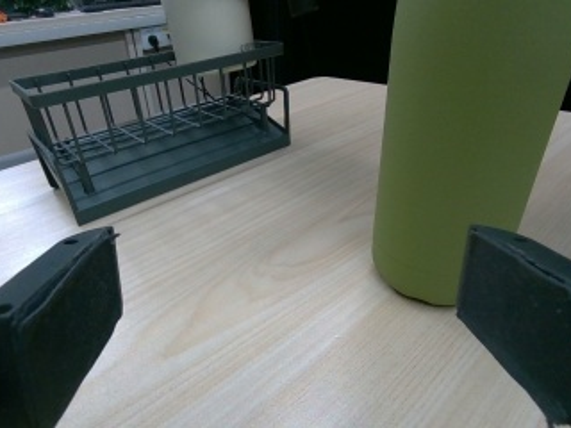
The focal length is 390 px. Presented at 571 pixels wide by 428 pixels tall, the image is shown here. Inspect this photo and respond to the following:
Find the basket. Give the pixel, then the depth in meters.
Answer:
(148, 134), 0.381 meters

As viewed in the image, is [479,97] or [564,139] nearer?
[479,97]

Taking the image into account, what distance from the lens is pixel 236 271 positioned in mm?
244

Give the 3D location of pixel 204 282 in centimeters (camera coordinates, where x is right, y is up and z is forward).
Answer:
(-5.0, -4.2, 23.6)

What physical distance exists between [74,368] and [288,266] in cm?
18.0

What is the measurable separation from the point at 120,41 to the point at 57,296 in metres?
1.699

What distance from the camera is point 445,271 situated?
19.7 cm

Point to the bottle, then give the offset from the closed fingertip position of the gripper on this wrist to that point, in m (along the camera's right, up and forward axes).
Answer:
(470,134), offset (0.073, 0.040, 0.047)

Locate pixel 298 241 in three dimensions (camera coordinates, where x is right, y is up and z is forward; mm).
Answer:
(9, -19, 269)

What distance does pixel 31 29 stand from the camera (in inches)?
48.91

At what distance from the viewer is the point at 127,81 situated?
0.945 ft

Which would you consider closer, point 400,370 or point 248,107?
point 400,370

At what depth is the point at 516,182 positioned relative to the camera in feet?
0.567

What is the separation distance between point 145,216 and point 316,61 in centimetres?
122.2

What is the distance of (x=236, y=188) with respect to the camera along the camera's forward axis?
345 mm

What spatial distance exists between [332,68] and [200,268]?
1.206 metres

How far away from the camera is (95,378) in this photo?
17.7 cm

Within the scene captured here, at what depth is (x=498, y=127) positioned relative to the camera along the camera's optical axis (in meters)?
0.158

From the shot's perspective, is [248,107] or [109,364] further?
[248,107]
